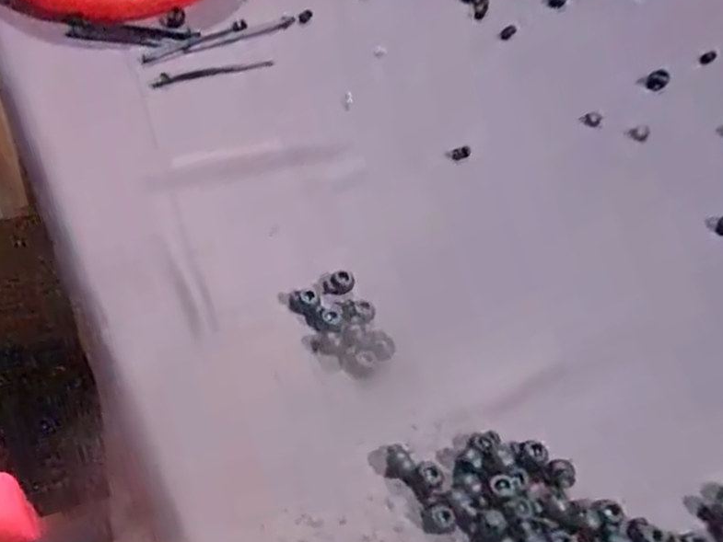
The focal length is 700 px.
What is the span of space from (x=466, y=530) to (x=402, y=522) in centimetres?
3.3

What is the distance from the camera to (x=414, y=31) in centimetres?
66.6

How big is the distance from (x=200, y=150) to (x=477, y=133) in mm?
214

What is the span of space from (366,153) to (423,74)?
0.114 metres

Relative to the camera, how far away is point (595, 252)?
0.656 m

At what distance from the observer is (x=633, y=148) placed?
2.121 feet

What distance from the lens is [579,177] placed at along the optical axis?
2.097 feet

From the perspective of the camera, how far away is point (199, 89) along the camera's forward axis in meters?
0.579

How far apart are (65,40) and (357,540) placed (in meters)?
0.470

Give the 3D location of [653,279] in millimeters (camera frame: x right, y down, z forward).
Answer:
(229, 14, 667)

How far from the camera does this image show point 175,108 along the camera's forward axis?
1.854ft

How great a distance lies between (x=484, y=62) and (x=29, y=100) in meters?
0.380

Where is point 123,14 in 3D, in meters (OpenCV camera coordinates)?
(-0.205, -0.216, 0.599)

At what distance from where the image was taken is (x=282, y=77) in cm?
60.4

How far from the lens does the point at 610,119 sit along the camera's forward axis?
64.7 centimetres

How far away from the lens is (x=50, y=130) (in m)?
0.568

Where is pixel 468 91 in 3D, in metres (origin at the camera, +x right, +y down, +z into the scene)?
(0.074, -0.137, 0.622)
